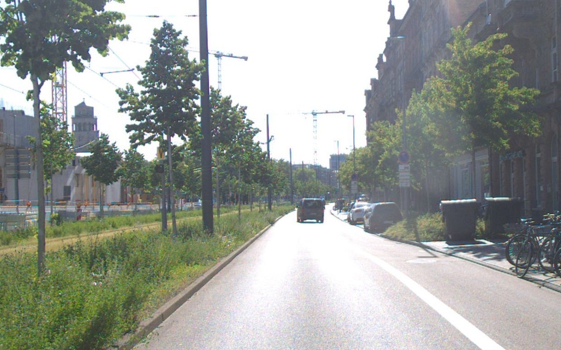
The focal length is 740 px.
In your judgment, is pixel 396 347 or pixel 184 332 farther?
pixel 184 332

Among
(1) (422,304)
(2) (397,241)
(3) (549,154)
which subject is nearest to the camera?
(1) (422,304)

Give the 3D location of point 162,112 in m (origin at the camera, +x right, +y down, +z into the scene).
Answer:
(-2.98, -1.49, 18.77)

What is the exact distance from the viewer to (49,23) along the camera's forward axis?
26.8ft

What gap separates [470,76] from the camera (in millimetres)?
28701

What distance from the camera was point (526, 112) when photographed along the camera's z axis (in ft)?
109

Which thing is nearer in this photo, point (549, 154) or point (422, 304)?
point (422, 304)

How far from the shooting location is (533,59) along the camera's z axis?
117 feet

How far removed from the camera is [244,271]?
636 inches

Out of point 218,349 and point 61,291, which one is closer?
point 218,349

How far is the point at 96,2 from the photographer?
9.18 metres

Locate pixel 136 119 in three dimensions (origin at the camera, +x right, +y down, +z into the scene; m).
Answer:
(-3.66, -1.33, 18.93)

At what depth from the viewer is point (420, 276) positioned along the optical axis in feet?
48.9

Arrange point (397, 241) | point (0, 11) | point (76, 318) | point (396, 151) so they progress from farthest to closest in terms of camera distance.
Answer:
point (396, 151), point (397, 241), point (0, 11), point (76, 318)

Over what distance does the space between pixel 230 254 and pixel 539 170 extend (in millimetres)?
20885

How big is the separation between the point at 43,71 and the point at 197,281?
18.2 feet

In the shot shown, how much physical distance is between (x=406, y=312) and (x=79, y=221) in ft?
126

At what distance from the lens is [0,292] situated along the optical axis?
7.48 metres

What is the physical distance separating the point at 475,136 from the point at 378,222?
10608 mm

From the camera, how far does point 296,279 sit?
1450cm

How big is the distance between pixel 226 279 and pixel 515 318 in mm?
6609

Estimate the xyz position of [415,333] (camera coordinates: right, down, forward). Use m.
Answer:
(1.60, 1.79, 8.58)

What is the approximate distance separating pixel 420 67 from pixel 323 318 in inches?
2300
